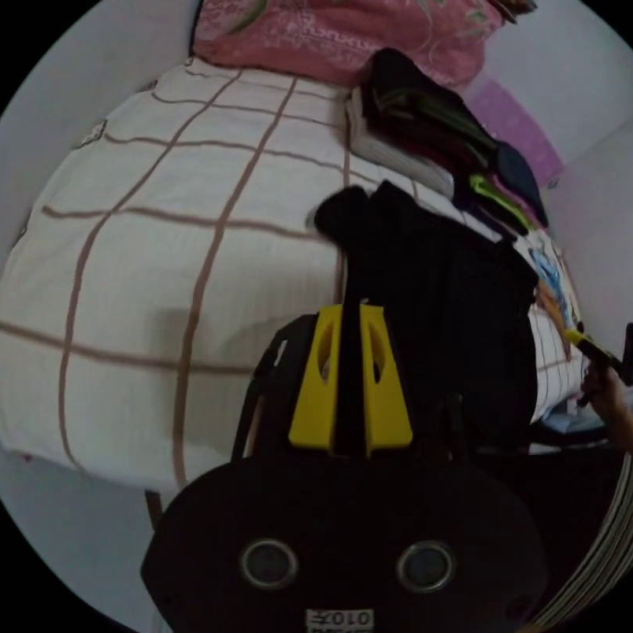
**distance from camera to the spot at pixel [390, 131]?
(A) 207 millimeters
(B) 579 millimeters
(C) 346 millimeters**
C

**distance from camera to the spot at pixel [161, 197]?
(A) 74 millimeters
(B) 140 millimeters
(C) 263 millimeters**
C

**distance from camera to the spot at pixel [242, 167]?
(A) 604 millimeters
(B) 168 millimeters
(C) 1145 millimeters
(D) 319 millimeters**
D

**distance from camera to the spot at pixel [206, 280]?
(A) 940 millimeters
(B) 258 millimeters
(C) 1794 millimeters
(D) 493 millimeters**
B

**distance from camera to the spot at pixel [255, 357]?
(A) 249 millimeters
(B) 427 millimeters**
A

**distance from camera to the spot at pixel [201, 200]?
(A) 435 millimeters
(B) 1050 millimeters
(C) 676 millimeters
(D) 280 millimeters**
D

**How far is the spot at pixel [242, 167] to the spot at pixel [206, 280]?
(A) 218 millimeters
(B) 146 millimeters**
A

